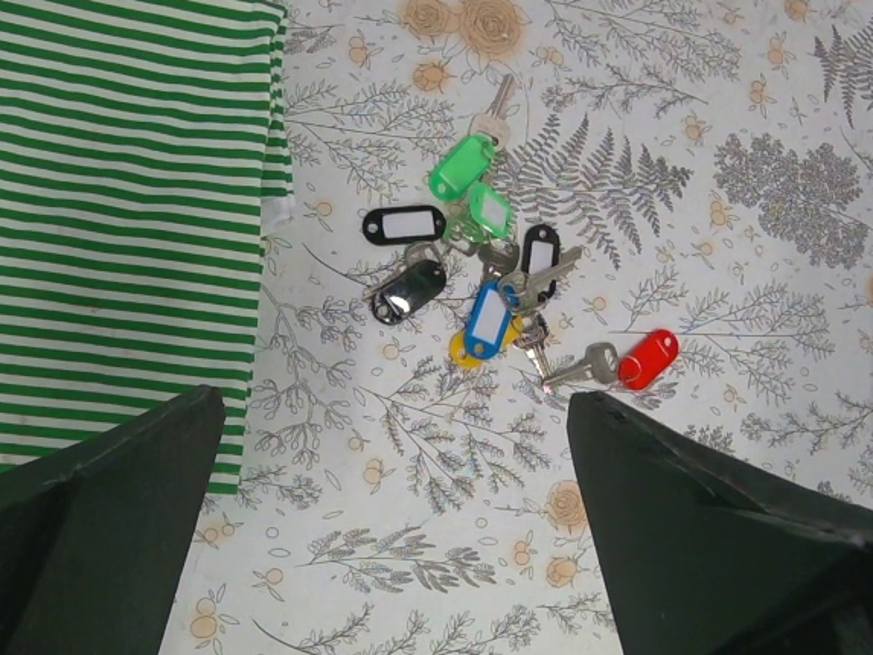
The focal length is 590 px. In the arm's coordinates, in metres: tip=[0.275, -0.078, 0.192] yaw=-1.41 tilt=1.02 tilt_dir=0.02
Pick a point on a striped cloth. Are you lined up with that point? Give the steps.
Striped cloth: at (104, 153)
Spot straight below the gripper: (325, 404)
Offset right in the image ≈ -0.118 m
Offset up in the image ≈ 0.130 m
Image right, in the arm's axes = (cos(yaw), sin(yaw)) = (cos(-1.41), sin(-1.41)) = (0.160, -0.987)
Image up, in the arm's axes = (-sin(yaw), cos(yaw)) = (0.987, 0.160)
Move = offset right × image right + offset up × image up = -0.118 × (0.160, -0.987) + 0.130 × (0.987, 0.160) = (0.109, 0.137) m
New position = tip + move = (0.275, -0.078) + (0.109, 0.137) = (0.384, 0.059) m
Distance to move = √(0.109² + 0.137²) = 0.175 m
Lined up (within 0.02 m)? 0.175 ≥ 0.02, so no
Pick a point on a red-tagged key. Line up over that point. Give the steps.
Red-tagged key: at (655, 352)
Spot straight below the gripper: (325, 404)
Offset right in the image ≈ 0.202 m
Offset up in the image ≈ 0.031 m
Image right, in the arm's axes = (cos(yaw), sin(yaw)) = (cos(-1.41), sin(-1.41)) = (0.160, -0.987)
Image up, in the arm's axes = (-sin(yaw), cos(yaw)) = (0.987, 0.160)
Move = offset right × image right + offset up × image up = 0.202 × (0.160, -0.987) + 0.031 × (0.987, 0.160) = (0.063, -0.194) m
New position = tip + move = (0.275, -0.078) + (0.063, -0.194) = (0.338, -0.272) m
Distance to move = √(0.063² + (-0.194)²) = 0.204 m
Lined up before moving (within 0.02 m)? 0.204 ≥ 0.02, so no
